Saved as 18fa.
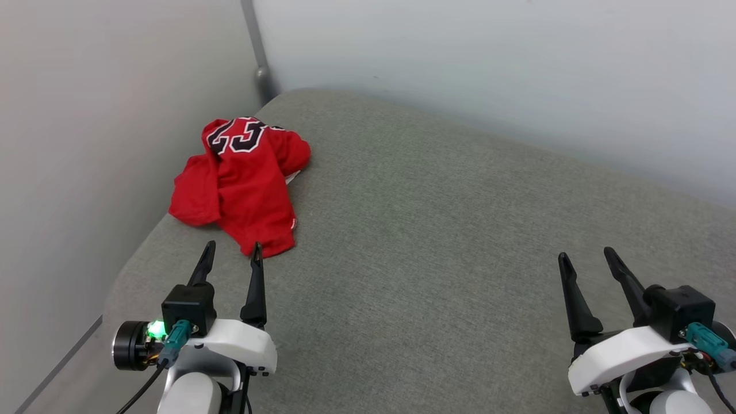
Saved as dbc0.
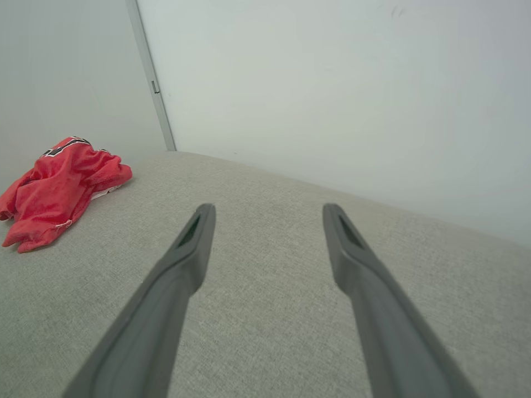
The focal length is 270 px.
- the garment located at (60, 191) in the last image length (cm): 17.6
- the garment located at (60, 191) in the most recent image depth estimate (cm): 37.4
